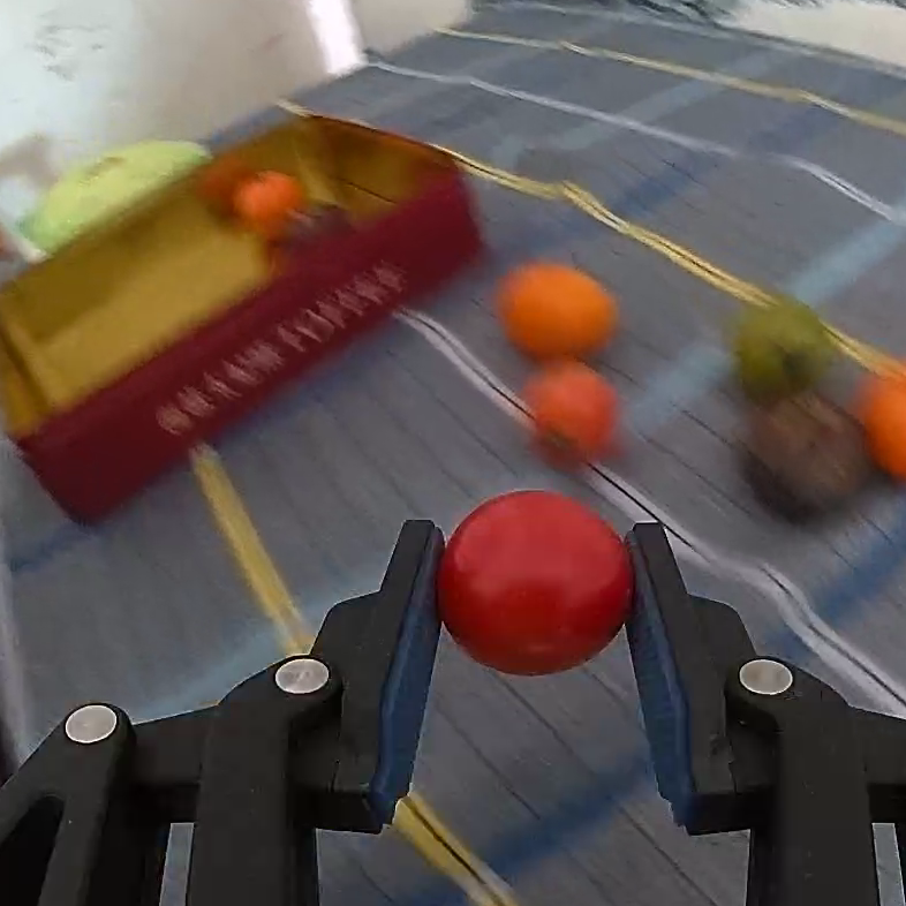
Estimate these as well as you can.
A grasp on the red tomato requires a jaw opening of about 1.2 in.
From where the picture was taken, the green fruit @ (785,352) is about 8.7 in away.
